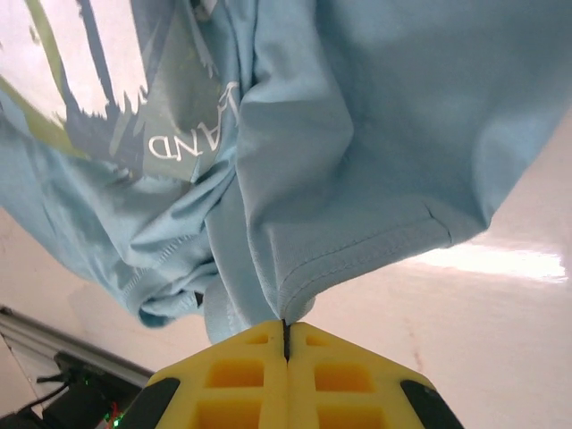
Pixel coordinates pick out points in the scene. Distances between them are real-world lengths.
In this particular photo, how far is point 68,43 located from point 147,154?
0.183 feet

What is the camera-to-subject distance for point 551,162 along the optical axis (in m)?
0.13

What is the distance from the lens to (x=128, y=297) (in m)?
0.27

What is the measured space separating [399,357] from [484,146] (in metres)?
0.13

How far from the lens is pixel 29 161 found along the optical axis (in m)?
0.31

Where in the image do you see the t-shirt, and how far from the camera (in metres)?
[376,135], 0.152 metres

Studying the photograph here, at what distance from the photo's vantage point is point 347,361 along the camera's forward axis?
7.0 centimetres

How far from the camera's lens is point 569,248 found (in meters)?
0.14

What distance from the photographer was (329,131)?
14.8cm

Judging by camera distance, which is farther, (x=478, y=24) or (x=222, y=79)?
(x=222, y=79)

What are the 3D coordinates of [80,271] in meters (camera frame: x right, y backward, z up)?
(-0.201, -0.345, -0.056)

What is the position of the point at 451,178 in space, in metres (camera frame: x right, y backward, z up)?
(0.068, -0.143, 0.015)

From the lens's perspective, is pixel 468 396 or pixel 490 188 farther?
pixel 468 396

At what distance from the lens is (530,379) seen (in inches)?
6.81

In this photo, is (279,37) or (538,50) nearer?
(538,50)

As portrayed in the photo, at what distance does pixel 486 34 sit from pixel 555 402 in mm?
175

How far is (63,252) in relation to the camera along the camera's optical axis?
34.6 cm
